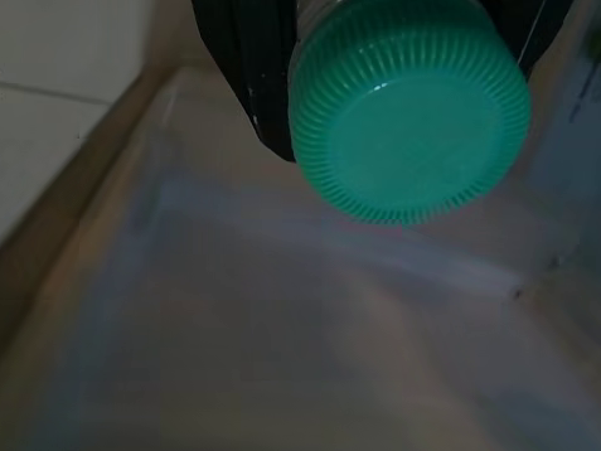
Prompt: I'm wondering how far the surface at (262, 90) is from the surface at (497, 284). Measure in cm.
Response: Around 45 cm, point to point.

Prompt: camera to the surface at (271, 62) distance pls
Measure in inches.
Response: Maybe 3 in.

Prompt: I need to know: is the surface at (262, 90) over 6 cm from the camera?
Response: yep

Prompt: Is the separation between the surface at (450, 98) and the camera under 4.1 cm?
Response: nope

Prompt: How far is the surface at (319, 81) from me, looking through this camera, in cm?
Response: I'd say 6 cm.

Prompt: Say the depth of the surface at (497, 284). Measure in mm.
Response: That's 474 mm.

